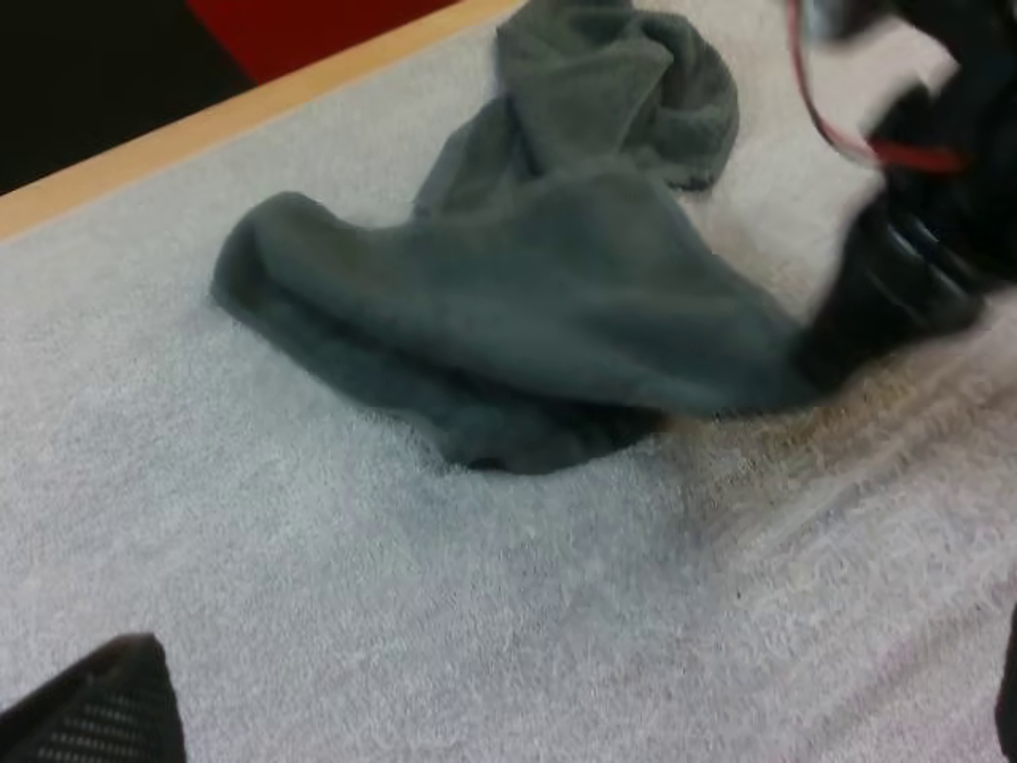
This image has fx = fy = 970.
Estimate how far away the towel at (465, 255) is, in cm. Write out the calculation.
Actual span ~ 23.6 cm
Edges: (237, 316), (675, 200)
Span in pixels = sqrt((675 - 237)**2 + (316 - 200)**2) = 453 px
Distance = focal length * actual span / span in pixels = 970 * 23.6 / 453 = 50.5 cm
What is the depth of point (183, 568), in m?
0.437
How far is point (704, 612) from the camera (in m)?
0.422
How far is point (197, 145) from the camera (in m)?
0.620
